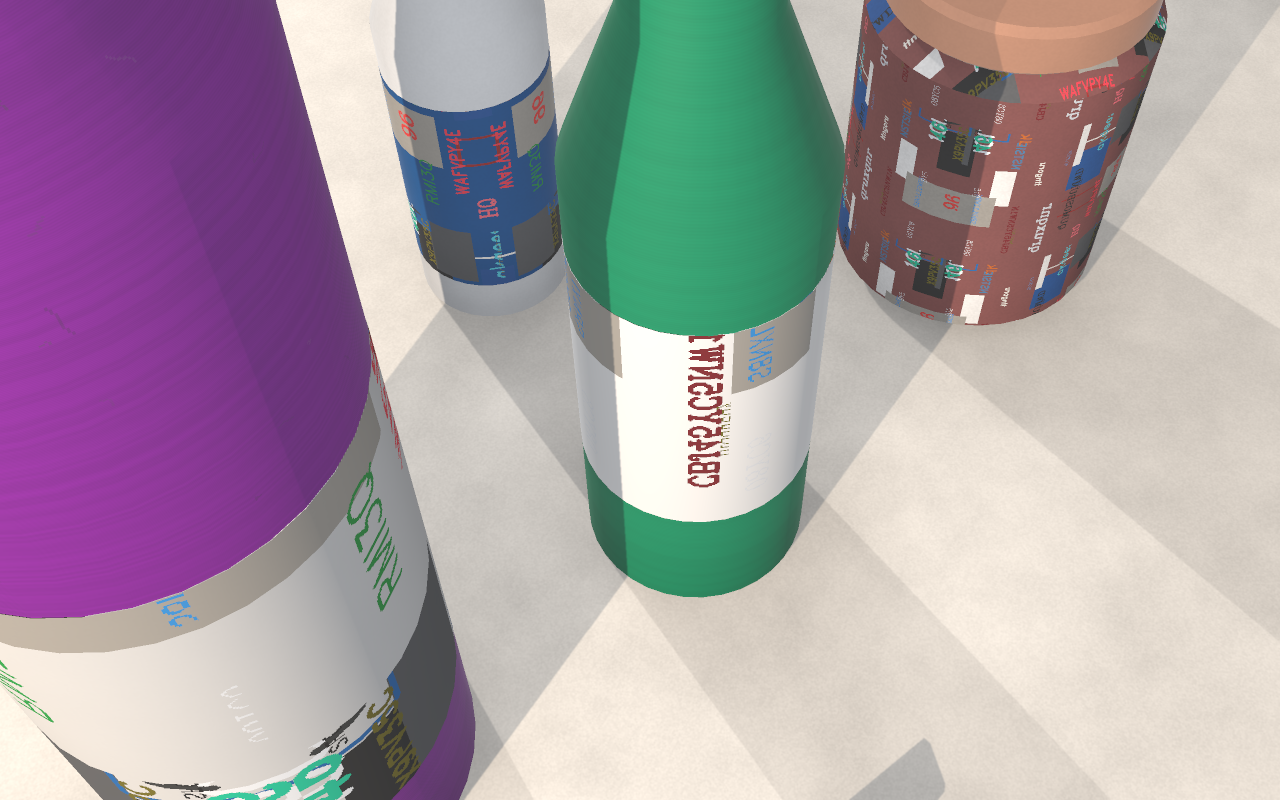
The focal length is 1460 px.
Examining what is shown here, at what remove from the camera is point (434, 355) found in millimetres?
447

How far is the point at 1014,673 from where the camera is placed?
382 mm

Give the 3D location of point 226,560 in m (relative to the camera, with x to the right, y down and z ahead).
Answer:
(-0.064, 0.025, 0.227)

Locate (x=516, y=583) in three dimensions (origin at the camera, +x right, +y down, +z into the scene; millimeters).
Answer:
(-34, 50, 401)

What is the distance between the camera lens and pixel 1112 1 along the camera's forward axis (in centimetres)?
36.0

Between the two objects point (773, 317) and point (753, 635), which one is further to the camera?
point (753, 635)

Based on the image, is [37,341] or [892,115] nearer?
[37,341]

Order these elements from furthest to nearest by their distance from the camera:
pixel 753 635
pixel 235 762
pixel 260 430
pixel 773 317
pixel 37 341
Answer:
pixel 753 635 > pixel 773 317 > pixel 235 762 > pixel 260 430 > pixel 37 341

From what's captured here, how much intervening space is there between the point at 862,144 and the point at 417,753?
21.1cm

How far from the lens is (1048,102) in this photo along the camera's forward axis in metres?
0.369

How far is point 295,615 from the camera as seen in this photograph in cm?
25.0

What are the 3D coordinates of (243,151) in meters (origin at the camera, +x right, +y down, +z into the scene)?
(-0.050, -0.031, 0.185)

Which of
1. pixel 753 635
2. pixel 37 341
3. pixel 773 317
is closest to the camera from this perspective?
pixel 37 341

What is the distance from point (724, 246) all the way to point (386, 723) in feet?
0.393

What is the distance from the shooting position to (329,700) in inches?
10.90

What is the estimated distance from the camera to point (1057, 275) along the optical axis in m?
0.432

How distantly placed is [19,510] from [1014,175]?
0.275 metres

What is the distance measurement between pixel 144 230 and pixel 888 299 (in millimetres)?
305

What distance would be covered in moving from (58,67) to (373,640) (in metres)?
0.144

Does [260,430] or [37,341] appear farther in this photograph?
[260,430]

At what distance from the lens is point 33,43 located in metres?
0.159

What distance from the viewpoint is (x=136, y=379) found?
0.189 metres

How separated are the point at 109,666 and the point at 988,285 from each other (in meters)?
0.277
